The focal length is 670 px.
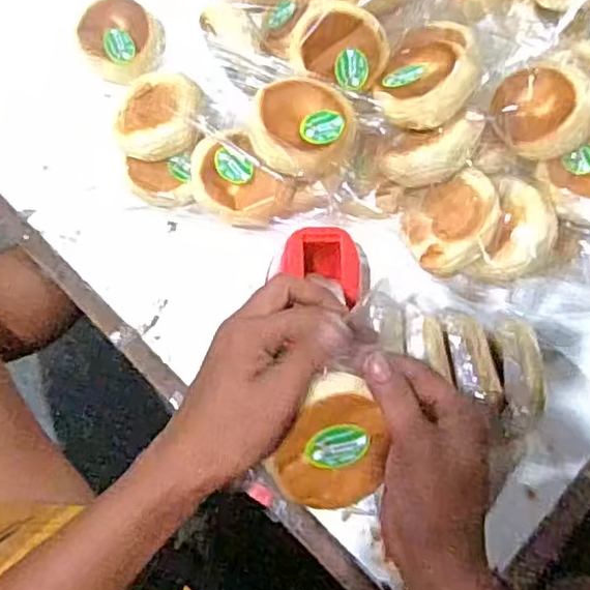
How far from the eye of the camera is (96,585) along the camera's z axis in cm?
37.2

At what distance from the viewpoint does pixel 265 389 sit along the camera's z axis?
1.229 feet

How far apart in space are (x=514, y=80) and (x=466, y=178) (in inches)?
4.41

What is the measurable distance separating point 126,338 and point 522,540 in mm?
380

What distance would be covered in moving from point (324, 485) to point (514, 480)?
27.2 centimetres

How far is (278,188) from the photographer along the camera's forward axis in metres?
0.60

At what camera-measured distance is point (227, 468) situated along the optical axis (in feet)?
1.23

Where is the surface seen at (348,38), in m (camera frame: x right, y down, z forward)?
(0.047, -0.235, 0.594)

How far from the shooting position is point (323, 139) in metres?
0.57

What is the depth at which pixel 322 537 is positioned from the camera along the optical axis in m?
0.61

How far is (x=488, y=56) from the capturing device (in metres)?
0.69

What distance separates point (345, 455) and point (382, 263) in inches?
10.70

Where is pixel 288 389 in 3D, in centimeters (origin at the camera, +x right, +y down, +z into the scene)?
(-0.6, 4.9, 37.4)

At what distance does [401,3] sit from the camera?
0.67 metres

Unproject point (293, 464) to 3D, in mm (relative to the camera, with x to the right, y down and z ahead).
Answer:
(-4, 101, 426)

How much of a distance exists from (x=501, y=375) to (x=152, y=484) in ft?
1.02

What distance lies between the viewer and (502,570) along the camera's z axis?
618mm
